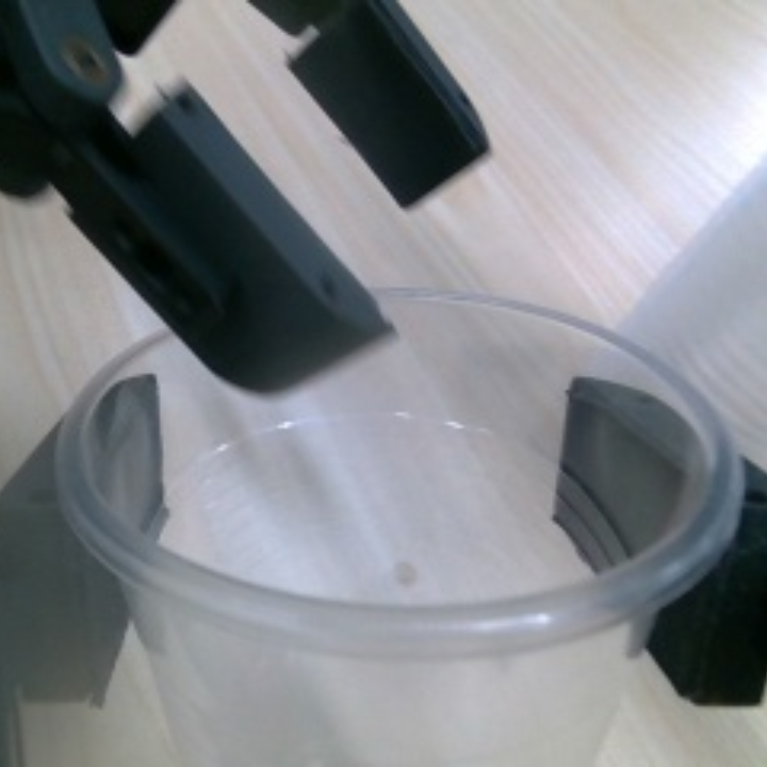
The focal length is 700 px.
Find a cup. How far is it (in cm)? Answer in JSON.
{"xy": [433, 643], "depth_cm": 5.8}
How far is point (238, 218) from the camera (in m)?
0.079
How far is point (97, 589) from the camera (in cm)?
7.5
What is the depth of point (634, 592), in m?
0.064
